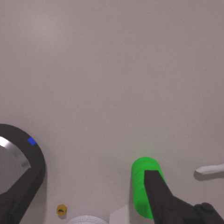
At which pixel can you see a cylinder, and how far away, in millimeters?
[139, 186], 146 millimeters

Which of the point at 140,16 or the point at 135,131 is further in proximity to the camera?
the point at 135,131

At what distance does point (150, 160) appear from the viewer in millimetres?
181

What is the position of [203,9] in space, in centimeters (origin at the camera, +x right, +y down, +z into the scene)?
(7.2, -8.1, 15.7)

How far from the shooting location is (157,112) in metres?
0.18

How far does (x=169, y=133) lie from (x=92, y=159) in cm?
7.7

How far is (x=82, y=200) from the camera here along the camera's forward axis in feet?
0.66

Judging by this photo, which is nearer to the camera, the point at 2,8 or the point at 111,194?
the point at 2,8

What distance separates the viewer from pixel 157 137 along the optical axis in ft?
0.60

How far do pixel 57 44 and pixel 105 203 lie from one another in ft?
0.53

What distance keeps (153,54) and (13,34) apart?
12.5 centimetres

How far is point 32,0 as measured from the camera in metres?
0.16

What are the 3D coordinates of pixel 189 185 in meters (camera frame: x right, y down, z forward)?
(0.074, 0.070, 0.190)

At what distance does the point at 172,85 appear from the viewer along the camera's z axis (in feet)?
0.56

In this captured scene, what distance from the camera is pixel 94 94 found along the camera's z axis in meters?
0.18

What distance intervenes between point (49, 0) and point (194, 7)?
0.389ft

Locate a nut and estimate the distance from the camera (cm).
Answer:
(61, 212), 20.4 cm

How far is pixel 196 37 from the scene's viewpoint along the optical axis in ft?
0.53
